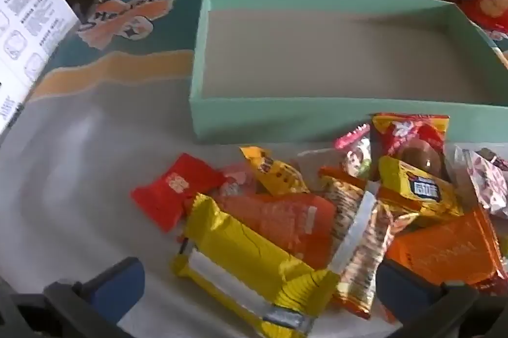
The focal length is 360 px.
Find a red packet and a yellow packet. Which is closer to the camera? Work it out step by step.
Red packet: at (190, 176), depth: about 30.4 cm
Yellow packet: at (250, 274), depth: about 23.2 cm
Comparison: 23.2 < 30.4
Closer: yellow packet
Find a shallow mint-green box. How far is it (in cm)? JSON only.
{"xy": [293, 62], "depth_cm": 41.5}
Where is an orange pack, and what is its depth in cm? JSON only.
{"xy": [459, 248], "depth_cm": 25.1}
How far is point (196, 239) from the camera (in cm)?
25.1
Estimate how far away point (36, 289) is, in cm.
24.3
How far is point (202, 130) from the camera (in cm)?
32.5
